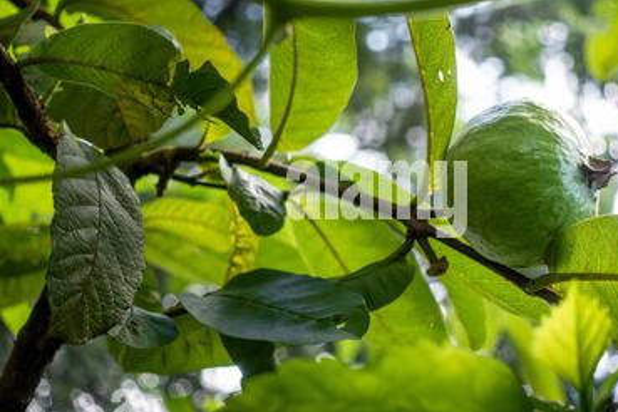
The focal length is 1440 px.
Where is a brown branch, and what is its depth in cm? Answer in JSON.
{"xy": [362, 201], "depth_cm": 64.3}
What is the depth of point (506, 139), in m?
0.59
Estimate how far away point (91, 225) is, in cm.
54.2
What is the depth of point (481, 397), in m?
0.45
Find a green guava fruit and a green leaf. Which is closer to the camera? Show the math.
Green guava fruit: at (525, 180), depth ≈ 57.9 cm
Green leaf: at (384, 402), depth ≈ 43.4 cm
Comparison: 43.4 < 57.9
Answer: green leaf
